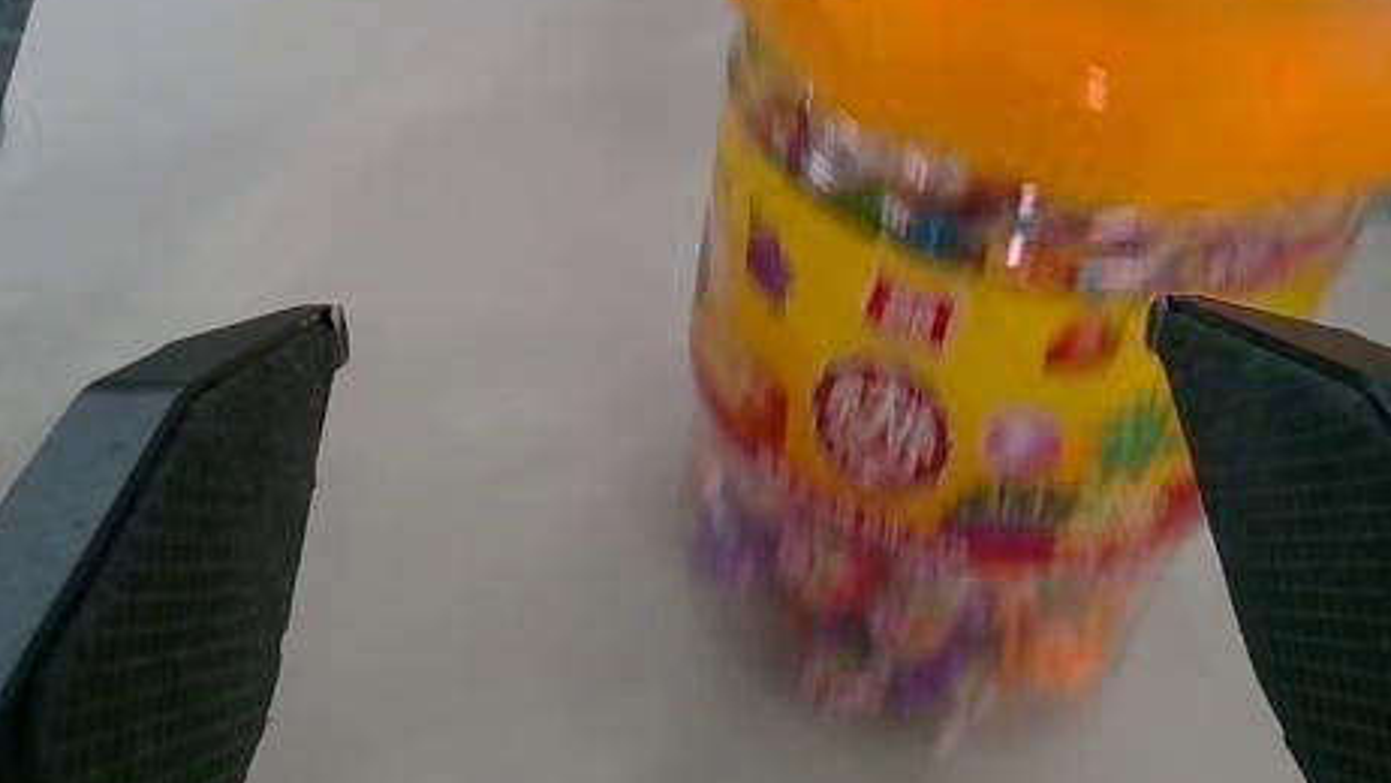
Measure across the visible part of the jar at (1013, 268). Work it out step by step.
Real span: about 13.7 cm
Opposite edges: (705, 235), (1315, 302)
Span in pixels = sqrt((1315 - 705)^2 + (302 - 235)^2) = 614 px
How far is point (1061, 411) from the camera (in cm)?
25.0
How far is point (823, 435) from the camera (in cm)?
27.4
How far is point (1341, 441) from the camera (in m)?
0.076
